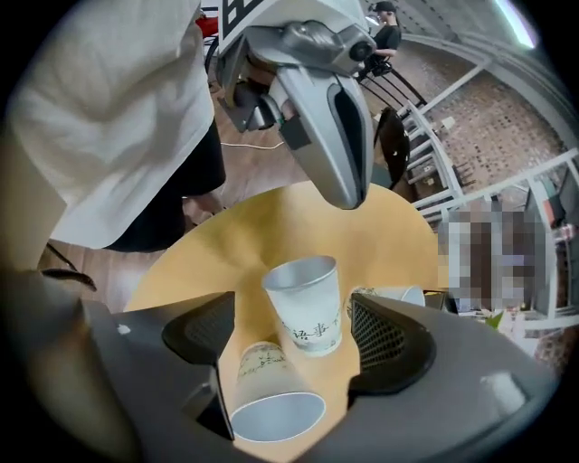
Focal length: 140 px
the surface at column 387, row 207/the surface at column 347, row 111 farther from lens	the surface at column 387, row 207
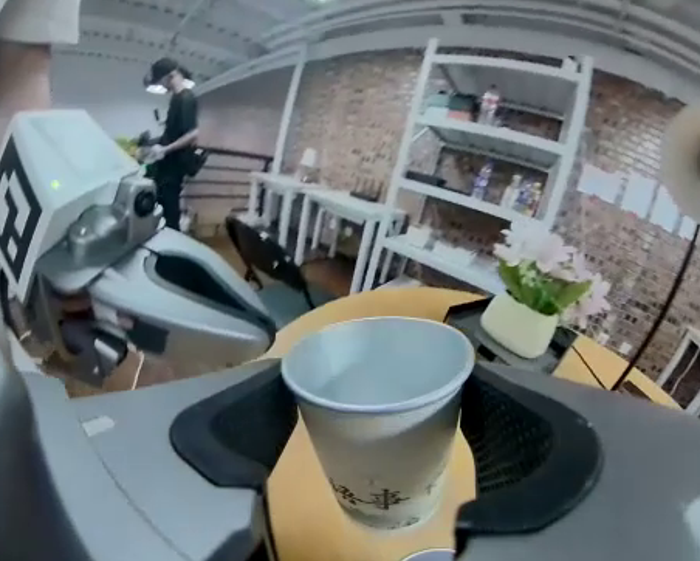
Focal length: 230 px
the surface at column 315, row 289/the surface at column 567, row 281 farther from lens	the surface at column 315, row 289
